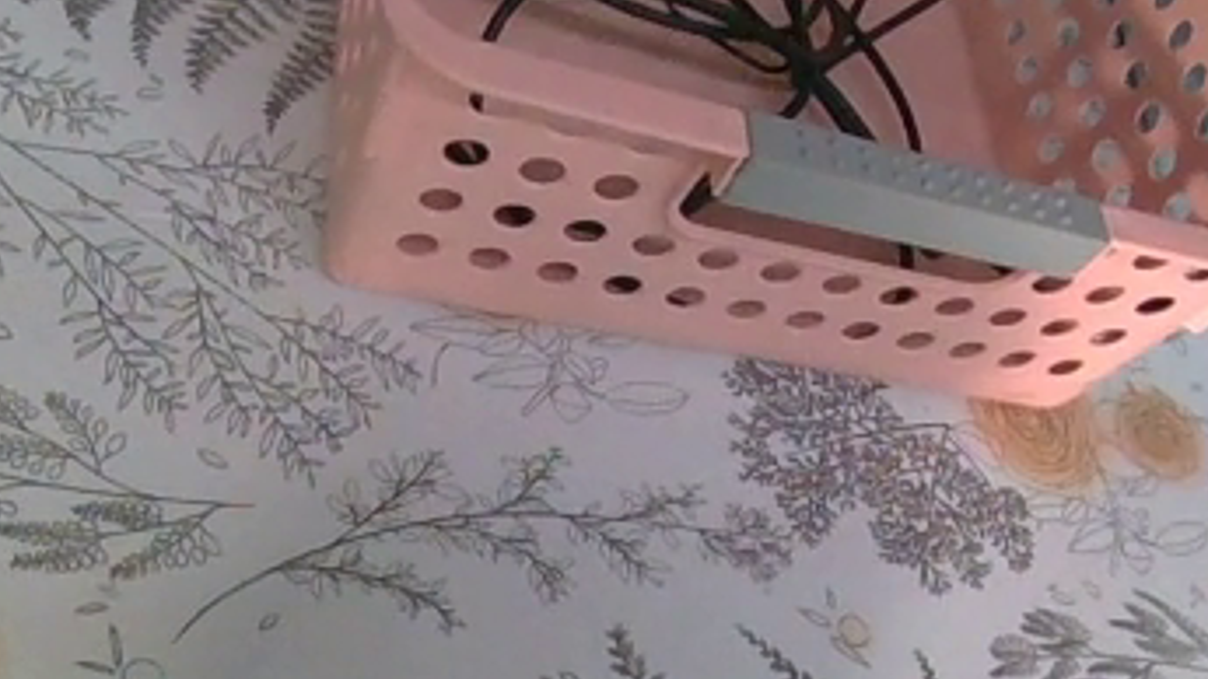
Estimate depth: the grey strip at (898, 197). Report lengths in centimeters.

24.4 centimeters

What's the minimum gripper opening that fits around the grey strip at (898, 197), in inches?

0.7 inches

